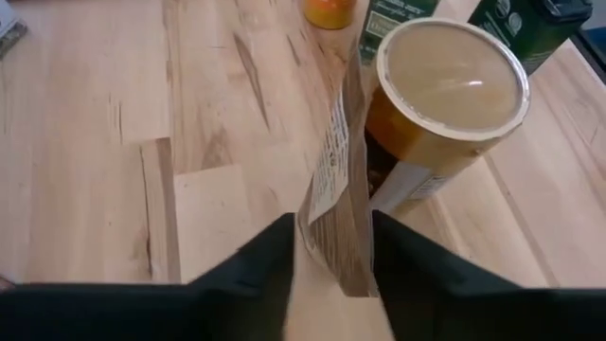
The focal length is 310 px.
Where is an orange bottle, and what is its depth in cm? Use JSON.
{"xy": [327, 18], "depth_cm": 25.8}
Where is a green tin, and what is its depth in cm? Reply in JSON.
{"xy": [533, 25], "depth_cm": 18.6}
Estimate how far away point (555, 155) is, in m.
0.231
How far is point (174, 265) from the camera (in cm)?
18.4
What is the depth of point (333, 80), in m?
0.247
